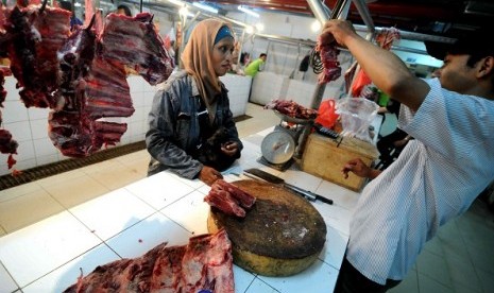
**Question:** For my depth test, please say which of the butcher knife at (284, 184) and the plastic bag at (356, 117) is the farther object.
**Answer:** The plastic bag is farther.

